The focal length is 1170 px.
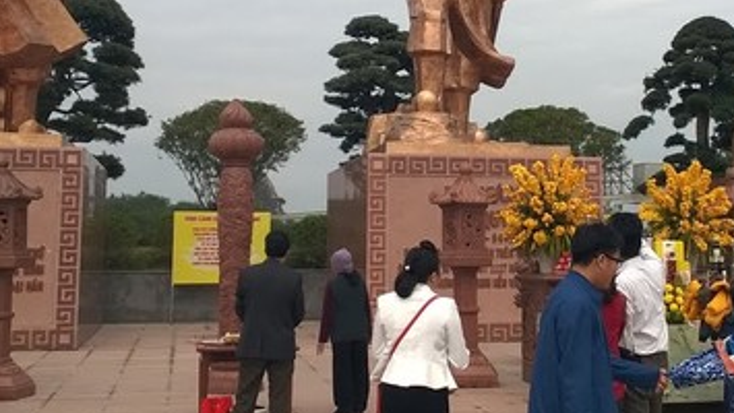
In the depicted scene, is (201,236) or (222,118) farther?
(201,236)

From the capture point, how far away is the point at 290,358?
6.79 metres

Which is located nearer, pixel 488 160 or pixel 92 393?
pixel 92 393

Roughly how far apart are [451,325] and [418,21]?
360 inches

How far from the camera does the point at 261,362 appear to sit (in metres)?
6.76

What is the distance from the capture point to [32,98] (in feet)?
44.3

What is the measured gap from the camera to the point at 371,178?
13.3 metres

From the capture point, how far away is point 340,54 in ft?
91.3

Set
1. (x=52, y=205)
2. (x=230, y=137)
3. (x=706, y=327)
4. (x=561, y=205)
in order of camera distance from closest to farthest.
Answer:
(x=706, y=327), (x=230, y=137), (x=561, y=205), (x=52, y=205)

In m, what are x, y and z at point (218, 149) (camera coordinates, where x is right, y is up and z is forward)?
(-0.99, 0.38, 7.93)

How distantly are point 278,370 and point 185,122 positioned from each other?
111ft

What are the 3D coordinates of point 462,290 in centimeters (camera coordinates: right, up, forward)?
(81, -71, 1000)

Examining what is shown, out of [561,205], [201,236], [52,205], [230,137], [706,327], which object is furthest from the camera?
[201,236]

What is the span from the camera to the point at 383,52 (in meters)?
27.6

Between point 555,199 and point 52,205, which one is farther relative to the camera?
point 52,205

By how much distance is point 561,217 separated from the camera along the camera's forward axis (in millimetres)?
9534

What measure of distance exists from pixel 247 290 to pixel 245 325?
198 mm

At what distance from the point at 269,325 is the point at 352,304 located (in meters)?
2.12

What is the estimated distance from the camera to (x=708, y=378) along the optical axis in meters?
4.28

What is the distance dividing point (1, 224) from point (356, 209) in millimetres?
5557

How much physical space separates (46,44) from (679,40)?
56.9 ft

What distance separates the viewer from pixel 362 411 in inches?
340

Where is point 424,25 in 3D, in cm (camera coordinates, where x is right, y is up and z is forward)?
(68, 213, 1370)
